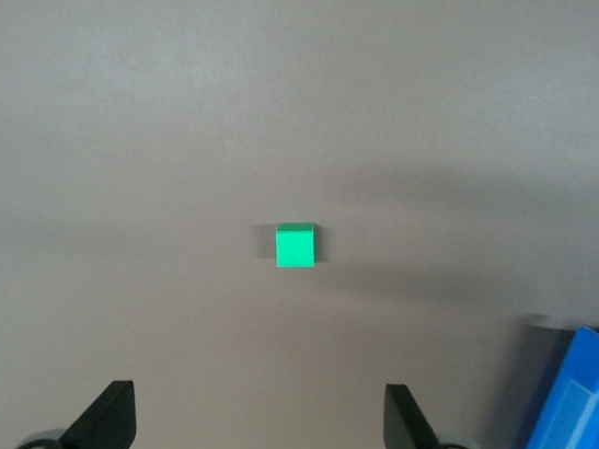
Compute the depth of the green cube in camera coordinates. Answer in inches. Just the number. -> 15.2
sideways and vertical correction to aim the gripper at the green cube? Answer in inches. -> right by 0.7; up by 2.1
Sideways, where's the blue bin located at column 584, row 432 compared to the fingertips? Answer in inches. -> right by 10.8
Looking through the wrist camera, do I go up or down to face the blue bin head-on? -> down
What is the projected distance from the fingertips to the blue bin along the approach direction? Answer in inches. Just the number. -> 7.9
